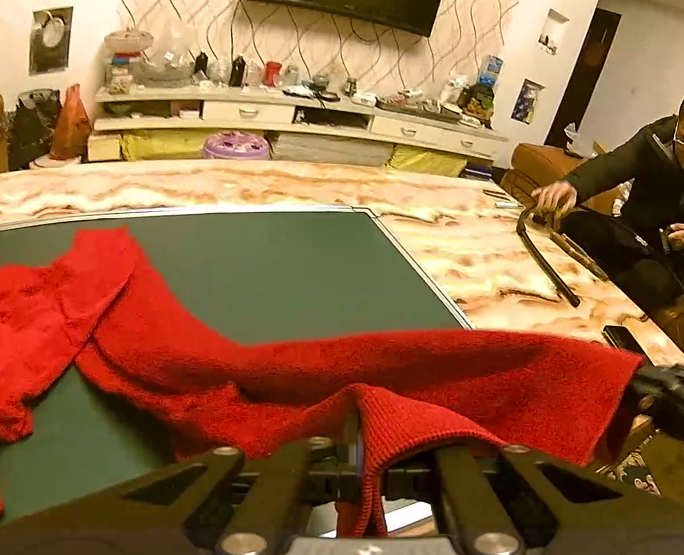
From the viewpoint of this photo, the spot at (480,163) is 2.841 m away.
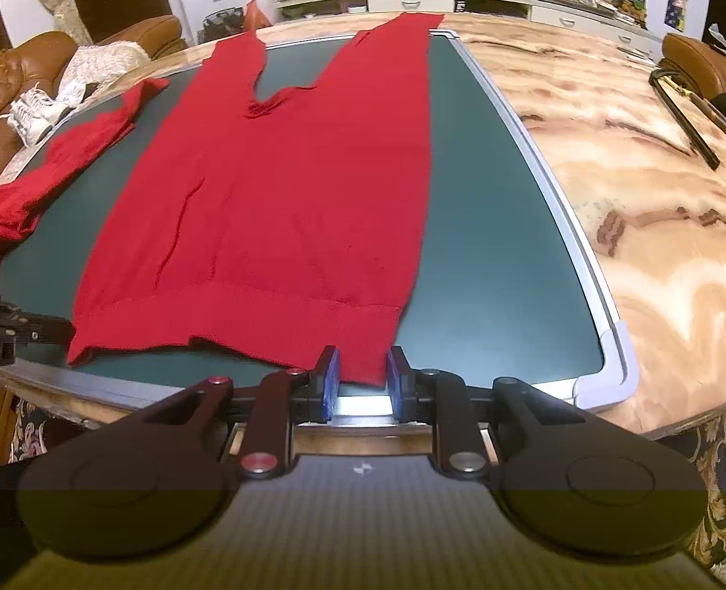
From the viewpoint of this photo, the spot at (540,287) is 0.191 m away.
